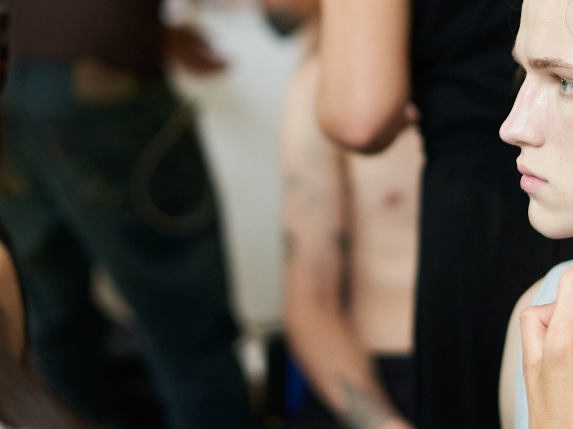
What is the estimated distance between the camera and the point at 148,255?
2.16 metres

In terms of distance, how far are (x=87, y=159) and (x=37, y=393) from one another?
5.01ft

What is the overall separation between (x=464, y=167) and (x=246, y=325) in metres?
2.21

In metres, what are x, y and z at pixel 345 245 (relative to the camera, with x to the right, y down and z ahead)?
(0.09, 0.05, 1.71)

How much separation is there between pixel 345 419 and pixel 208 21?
1.90m

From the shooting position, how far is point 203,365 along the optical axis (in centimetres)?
216

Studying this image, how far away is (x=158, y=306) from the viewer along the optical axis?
2.14m

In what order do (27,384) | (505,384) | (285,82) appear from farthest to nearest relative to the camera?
(285,82) > (505,384) > (27,384)

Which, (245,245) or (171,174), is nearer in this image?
(171,174)

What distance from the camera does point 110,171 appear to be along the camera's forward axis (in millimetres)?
2134

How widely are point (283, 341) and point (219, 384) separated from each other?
14.2 inches

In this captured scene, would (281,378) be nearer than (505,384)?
No

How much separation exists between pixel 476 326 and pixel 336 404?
0.48 m

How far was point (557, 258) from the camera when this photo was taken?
1079mm

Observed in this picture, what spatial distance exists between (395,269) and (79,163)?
0.76m

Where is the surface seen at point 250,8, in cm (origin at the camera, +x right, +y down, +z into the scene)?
(-11, -61, 322)

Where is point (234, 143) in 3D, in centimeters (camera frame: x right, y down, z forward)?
(-15, -21, 330)

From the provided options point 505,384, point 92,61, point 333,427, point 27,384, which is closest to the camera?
point 27,384

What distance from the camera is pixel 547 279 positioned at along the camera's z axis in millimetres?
966

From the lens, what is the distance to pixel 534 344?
70 cm

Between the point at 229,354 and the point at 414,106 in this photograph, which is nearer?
the point at 414,106

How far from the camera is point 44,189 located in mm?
2212

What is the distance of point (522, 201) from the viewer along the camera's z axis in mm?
1102
